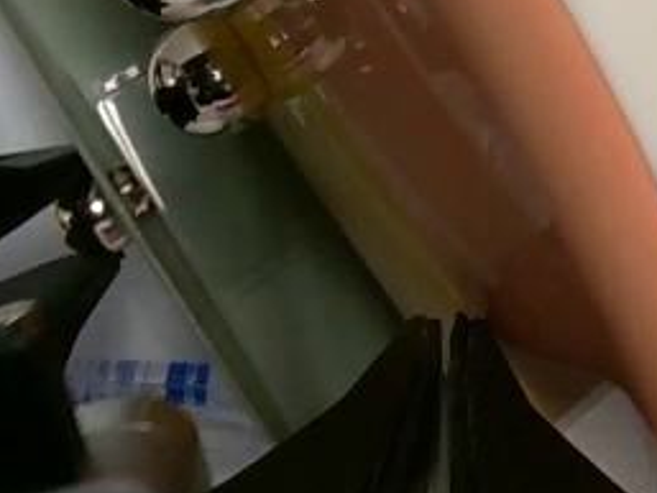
Of the point at [221, 251] and the point at [152, 361], the one farther from the camera is the point at [152, 361].
In the comparison between the point at [19, 282] and the point at [527, 162], the closer to the camera is the point at [527, 162].
The distance separating the point at [221, 251] and the point at [152, 361] is roughly 107 millimetres.
